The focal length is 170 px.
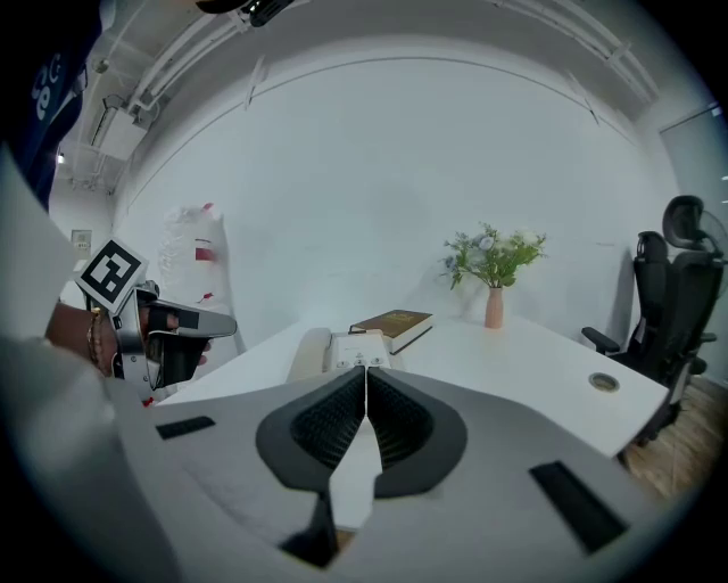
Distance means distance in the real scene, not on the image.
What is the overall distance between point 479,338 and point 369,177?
679mm

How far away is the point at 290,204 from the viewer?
669 millimetres

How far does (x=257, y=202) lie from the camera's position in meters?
0.693

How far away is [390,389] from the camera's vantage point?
3.18 inches

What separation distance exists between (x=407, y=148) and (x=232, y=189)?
0.889 m

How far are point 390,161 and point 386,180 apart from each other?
0.293 ft

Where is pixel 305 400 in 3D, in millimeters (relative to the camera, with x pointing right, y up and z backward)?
(-26, -51, -66)

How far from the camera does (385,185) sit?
60.3 centimetres

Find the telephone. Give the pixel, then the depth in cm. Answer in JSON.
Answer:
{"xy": [341, 346], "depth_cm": 31.5}

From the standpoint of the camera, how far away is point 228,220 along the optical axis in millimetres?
729

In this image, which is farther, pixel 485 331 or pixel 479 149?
pixel 479 149

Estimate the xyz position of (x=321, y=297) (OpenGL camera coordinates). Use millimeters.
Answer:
(-176, -48, -685)

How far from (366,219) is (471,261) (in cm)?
39.5

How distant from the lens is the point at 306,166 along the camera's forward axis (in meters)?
0.643

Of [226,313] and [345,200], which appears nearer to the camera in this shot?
[345,200]

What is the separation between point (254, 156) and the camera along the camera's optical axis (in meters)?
0.677

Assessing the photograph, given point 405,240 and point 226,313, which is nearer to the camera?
point 405,240

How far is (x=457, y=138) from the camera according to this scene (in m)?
0.531
